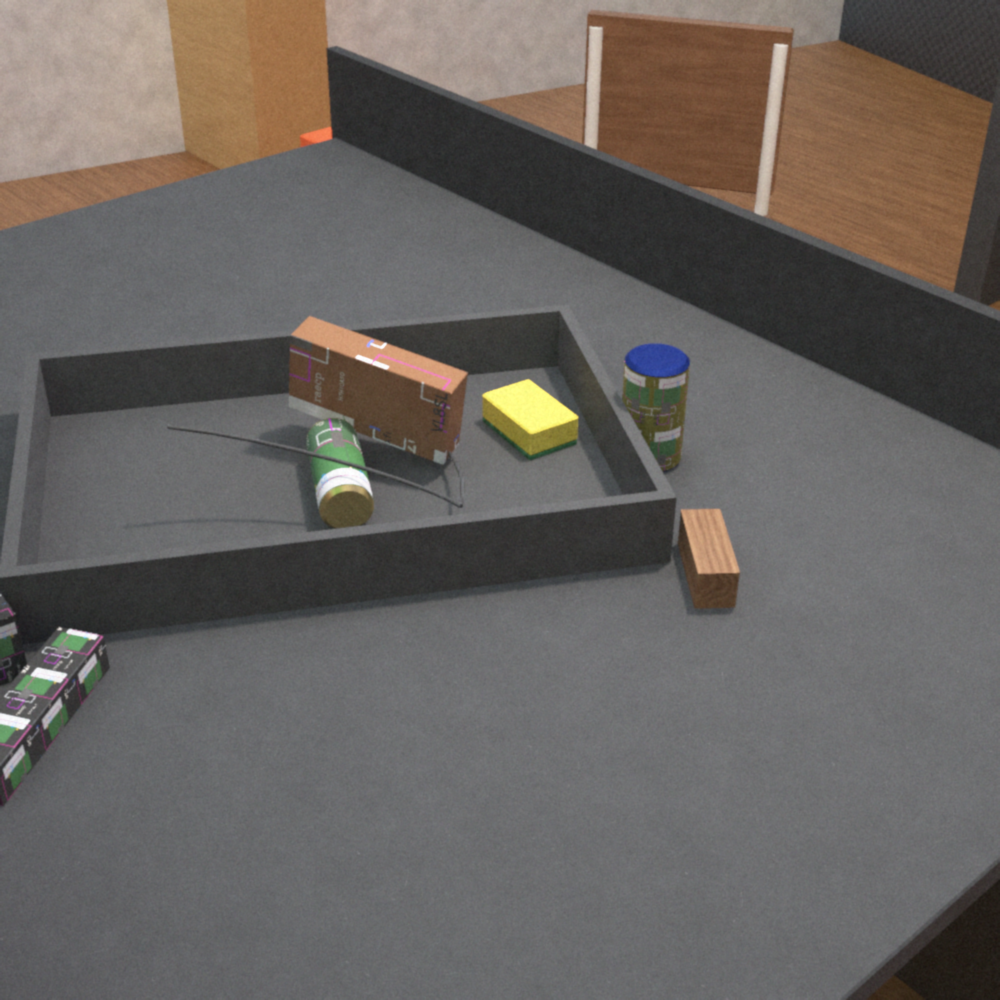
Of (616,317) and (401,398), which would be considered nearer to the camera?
(401,398)

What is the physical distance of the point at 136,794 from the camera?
108.9 cm

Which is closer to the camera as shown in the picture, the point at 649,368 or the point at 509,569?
the point at 509,569

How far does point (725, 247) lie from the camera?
1706 mm

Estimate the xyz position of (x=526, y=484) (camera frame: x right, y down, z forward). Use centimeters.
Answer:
(2.7, -1.6, 144.2)

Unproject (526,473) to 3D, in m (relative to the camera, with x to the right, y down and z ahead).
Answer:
(0.027, -0.027, 1.458)

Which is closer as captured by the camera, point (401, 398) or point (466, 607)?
point (466, 607)

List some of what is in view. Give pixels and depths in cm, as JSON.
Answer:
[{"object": "box", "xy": [376, 389], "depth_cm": 141.8}, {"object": "can", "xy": [337, 479], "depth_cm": 135.2}]

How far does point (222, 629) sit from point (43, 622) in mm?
153

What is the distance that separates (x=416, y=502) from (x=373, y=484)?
0.056m

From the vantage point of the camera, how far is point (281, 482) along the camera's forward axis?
1441 millimetres

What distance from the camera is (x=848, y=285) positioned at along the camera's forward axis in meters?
1.583

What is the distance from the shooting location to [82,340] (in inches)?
66.78

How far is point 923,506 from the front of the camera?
4.657 feet

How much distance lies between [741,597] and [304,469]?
47.2 centimetres

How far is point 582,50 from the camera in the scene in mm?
5080

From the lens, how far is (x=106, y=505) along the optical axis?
4.610ft

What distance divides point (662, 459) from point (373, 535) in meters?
0.354
